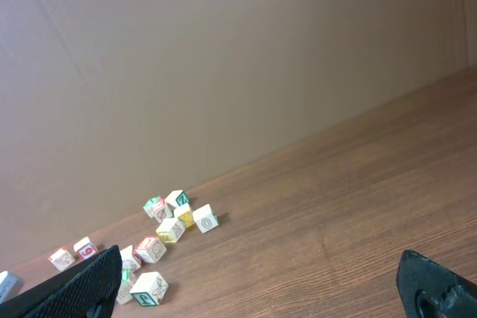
does the gripper need to shift left to line up with the yellow-faced cube at (183, 212)
Answer: yes
does the gripper need to shift left to line up with the pale cube at (151, 248)
Answer: yes
does the gripper need to shift left to line up with the white cube at (149, 288)
Answer: yes
In the approach direction, what's the distance between the fingertips and the white cube at (149, 288)? Reply in plain English.
Answer: The along-axis distance from the fingertips to the white cube at (149, 288) works out to 184 mm.
